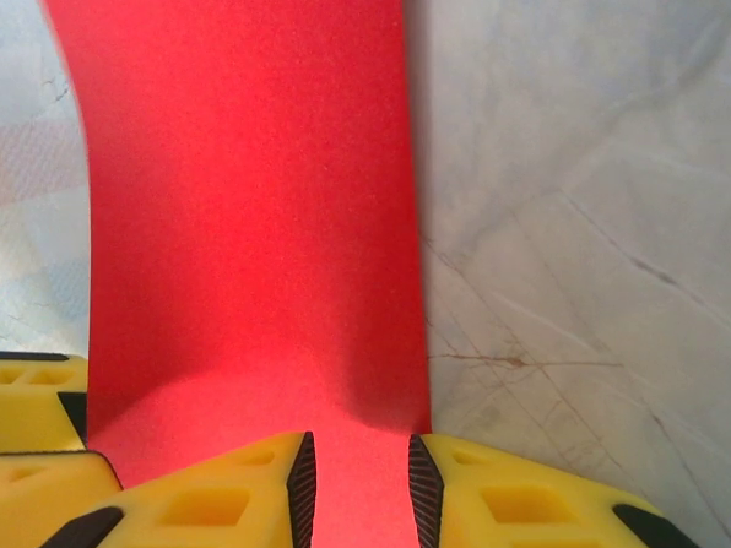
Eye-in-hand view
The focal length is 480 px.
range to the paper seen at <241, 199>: 9.1 centimetres.
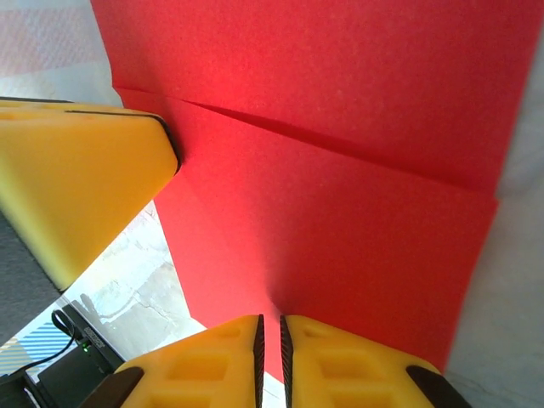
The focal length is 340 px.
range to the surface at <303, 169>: 6.2 centimetres.
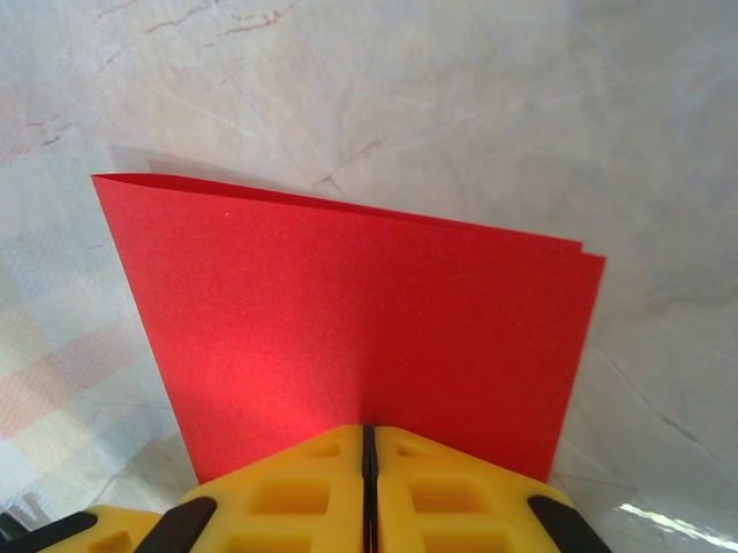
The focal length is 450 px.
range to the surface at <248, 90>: 7.1 centimetres.
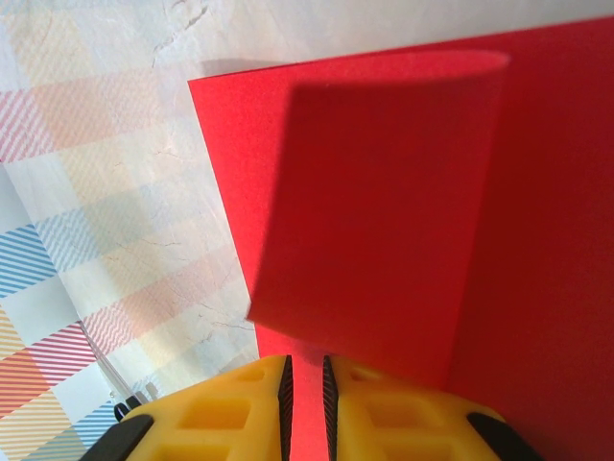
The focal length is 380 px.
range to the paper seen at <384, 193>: 6.0 centimetres.
